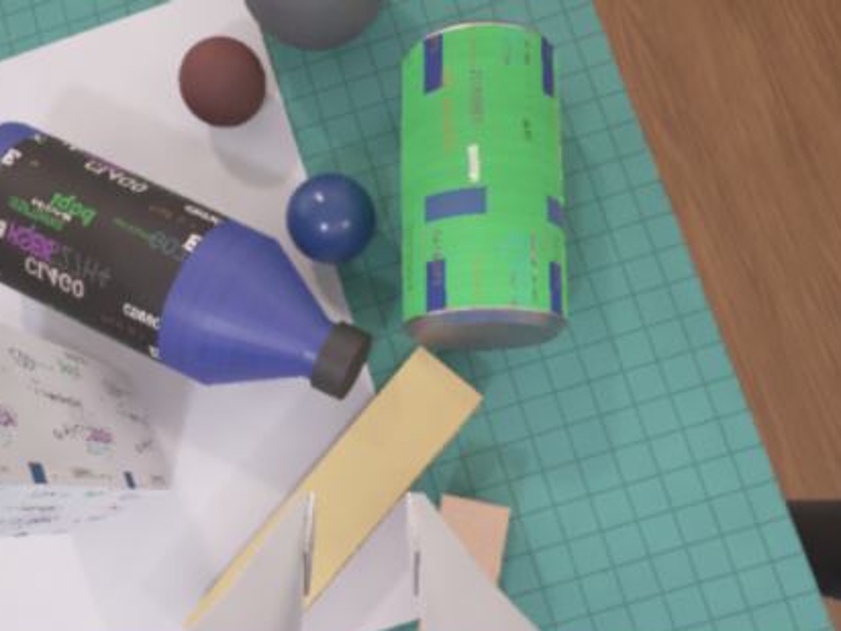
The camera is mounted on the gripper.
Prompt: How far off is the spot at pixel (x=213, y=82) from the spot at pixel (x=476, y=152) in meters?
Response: 0.13 m.

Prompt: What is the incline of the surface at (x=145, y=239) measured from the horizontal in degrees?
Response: 11 deg.

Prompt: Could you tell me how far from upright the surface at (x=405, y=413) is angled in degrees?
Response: 90 deg.

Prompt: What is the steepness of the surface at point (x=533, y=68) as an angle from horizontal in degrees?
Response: 40 deg.

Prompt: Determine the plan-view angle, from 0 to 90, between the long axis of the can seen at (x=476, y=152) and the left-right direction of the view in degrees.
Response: 89 deg.

